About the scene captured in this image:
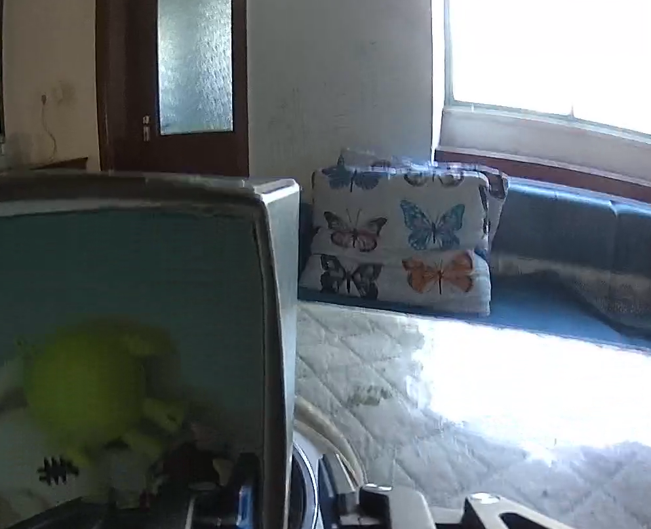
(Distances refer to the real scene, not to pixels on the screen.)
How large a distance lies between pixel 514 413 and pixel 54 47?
2.84m

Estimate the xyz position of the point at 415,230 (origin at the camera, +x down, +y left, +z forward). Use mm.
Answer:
(-113, -289, 1547)

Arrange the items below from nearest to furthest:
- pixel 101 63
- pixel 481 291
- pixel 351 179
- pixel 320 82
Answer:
pixel 481 291 → pixel 351 179 → pixel 320 82 → pixel 101 63

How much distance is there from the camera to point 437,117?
6.531 feet

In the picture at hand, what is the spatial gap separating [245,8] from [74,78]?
3.414 ft

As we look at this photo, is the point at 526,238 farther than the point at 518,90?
No

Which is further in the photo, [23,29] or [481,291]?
[23,29]

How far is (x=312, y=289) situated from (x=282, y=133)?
0.81 m

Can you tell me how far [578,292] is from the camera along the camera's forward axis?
157.2cm

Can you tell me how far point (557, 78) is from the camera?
7.301 feet

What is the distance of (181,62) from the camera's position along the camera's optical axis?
2.39 m

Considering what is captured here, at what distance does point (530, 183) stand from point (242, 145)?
1207 mm

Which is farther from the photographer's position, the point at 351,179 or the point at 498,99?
the point at 498,99

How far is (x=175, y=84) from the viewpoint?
2433 millimetres

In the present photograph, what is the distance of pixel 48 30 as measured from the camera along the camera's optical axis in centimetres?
221.1

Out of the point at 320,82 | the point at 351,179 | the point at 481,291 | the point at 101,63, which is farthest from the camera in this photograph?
the point at 101,63

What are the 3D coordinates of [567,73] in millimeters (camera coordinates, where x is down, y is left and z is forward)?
(-1047, -1265, 2201)

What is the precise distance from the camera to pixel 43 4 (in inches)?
85.42

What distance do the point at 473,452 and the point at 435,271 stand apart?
122.0cm

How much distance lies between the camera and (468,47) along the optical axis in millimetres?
2329

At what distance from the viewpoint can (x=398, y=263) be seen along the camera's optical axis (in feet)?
5.02

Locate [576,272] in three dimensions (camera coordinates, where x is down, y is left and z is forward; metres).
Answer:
(-0.003, -0.915, 1.615)

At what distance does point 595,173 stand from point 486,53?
2.790ft
